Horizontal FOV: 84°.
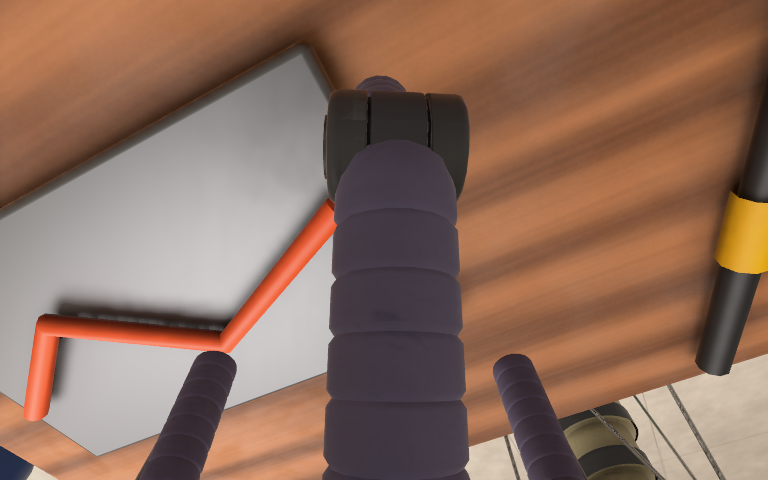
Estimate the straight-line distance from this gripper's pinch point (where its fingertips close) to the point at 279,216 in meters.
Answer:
0.081

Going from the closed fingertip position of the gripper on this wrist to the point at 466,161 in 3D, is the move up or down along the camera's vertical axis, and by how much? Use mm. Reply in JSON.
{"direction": "up", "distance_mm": 26}

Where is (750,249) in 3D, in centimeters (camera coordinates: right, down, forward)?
(17.6, 0.5, 20.4)

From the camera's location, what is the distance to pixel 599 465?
2.186 feet

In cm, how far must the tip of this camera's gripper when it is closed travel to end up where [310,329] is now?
11.0

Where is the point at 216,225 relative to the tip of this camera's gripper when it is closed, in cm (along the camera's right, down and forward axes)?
(-7.2, -2.4, 6.4)

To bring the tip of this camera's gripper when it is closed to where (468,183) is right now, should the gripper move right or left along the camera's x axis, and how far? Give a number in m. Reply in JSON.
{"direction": "right", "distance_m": 0.044}

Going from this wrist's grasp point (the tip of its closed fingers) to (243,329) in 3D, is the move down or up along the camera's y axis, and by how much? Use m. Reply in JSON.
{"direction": "down", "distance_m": 0.027}

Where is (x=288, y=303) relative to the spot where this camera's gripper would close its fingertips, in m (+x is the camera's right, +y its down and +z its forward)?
(-0.045, 0.015, 0.089)

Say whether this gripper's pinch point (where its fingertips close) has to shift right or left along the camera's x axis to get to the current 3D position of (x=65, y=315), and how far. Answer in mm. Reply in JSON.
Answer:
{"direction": "left", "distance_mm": 156}

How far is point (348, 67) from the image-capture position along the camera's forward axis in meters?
0.173

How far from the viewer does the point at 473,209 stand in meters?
0.209

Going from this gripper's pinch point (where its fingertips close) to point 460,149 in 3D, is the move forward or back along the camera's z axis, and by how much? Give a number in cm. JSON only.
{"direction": "back", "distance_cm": 8.3}

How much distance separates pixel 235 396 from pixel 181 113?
169 millimetres

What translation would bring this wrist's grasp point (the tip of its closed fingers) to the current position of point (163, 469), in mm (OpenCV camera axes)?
(-50, 39, -26)

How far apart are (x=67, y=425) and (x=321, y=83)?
26.8 centimetres

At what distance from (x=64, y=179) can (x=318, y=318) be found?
0.129 meters

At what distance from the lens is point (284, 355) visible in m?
0.239

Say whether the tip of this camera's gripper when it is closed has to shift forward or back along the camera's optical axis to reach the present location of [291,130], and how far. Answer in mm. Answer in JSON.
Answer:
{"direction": "forward", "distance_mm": 42}

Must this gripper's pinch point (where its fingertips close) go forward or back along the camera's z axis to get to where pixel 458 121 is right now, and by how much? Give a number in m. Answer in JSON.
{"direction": "back", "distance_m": 0.083}
